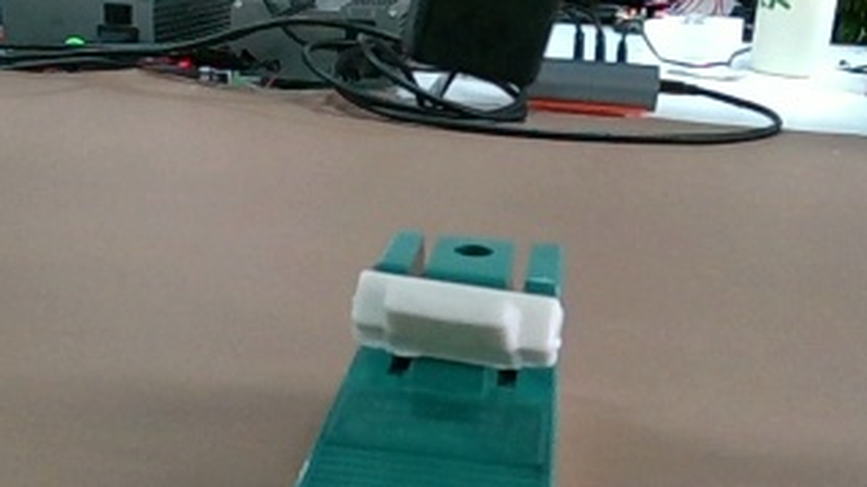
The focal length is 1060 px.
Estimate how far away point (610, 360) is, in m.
0.31
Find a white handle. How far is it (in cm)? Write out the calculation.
Pixel: (460, 316)
Edge pixels: (352, 308), (561, 337)
Span in pixels = √((561 − 352)² + (337 − 308)²) = 211 px
Actual span ≈ 3.9 cm
Depth = focal length × actual span ÷ span in pixels = 1060 × 3.9 ÷ 211 = 19.6 cm
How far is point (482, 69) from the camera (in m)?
0.22
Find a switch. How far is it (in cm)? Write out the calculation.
Pixel: (422, 482)
Edge pixels: (310, 451), (556, 476)
Span in pixels = √((556 − 310)² + (476 − 451)²) = 247 px
Actual span ≈ 4.3 cm
Depth = focal length × actual span ÷ span in pixels = 1060 × 4.3 ÷ 247 = 18.5 cm
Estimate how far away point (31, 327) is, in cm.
30.9
